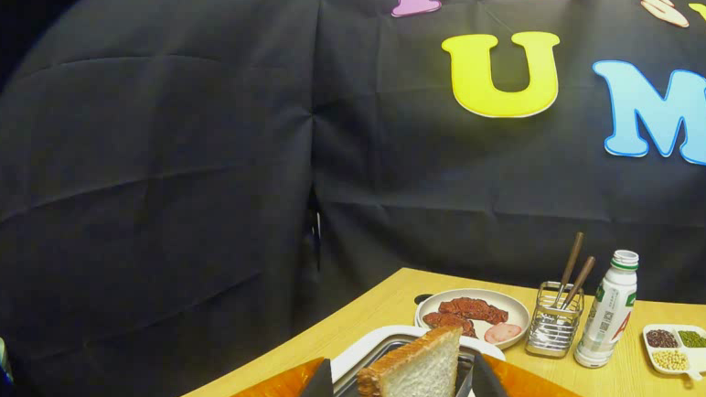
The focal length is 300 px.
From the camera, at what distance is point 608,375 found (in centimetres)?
22.4

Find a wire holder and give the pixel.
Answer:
(554,323)

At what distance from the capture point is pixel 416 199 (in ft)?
2.724

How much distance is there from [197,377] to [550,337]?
0.888 metres

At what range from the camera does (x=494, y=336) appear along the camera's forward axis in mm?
387

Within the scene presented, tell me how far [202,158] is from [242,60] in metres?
0.348

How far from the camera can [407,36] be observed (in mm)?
834

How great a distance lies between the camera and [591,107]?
1.766 feet

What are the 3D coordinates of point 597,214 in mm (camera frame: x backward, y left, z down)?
(-539, -572, 19)

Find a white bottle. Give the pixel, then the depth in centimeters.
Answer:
(607, 309), 25.2 centimeters

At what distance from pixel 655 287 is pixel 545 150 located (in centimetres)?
51.2

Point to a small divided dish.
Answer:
[680,348]

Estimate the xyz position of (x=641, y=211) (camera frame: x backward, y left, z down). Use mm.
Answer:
(-465, -670, -1)

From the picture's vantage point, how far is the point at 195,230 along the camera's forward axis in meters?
0.694

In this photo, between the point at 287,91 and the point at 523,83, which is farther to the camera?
the point at 287,91

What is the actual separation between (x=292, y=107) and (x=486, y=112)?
589 millimetres

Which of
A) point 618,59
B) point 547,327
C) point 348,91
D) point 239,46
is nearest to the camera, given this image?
point 547,327

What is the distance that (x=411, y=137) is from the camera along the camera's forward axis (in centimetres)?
83.2

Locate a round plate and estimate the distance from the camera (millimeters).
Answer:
[475,314], 455 millimeters

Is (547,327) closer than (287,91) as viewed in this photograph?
Yes

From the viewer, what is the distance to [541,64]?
1.998 feet
